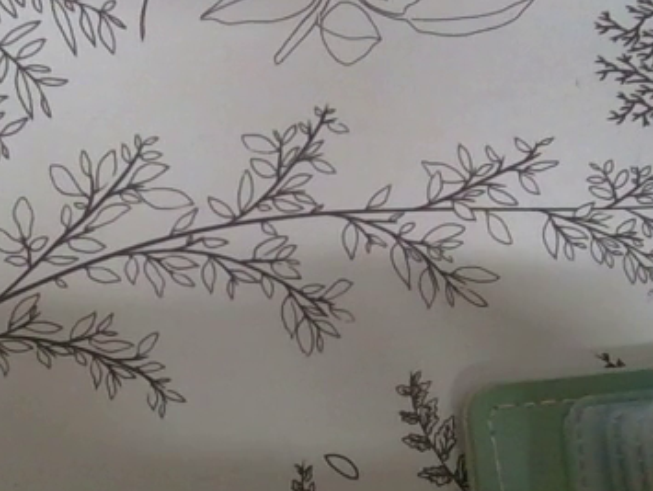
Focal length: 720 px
Range to point [192, 429]? A rough figure will do. Tell me briefly.

95mm, roughly.

Roughly how far is point [192, 429] from point [431, 317] in the actual scene? A rough figure will do. Answer in a sentence.

They're about 37mm apart.

In this picture, how far from the camera is point [269, 445]? A rough figure will do. Tell me briefly.

Maybe 96mm.

Can you tell how far point [65, 100] is from the camera? A rough figure will do. Answer in a sentence.

I'd estimate 100mm.

distance camera point [28, 322]
A rough figure will do. Answer in a sentence.

The depth is 94mm.

Estimate depth: point [613, 398]. A rough figure will do. Tell me briefly.

About 101mm from the camera.

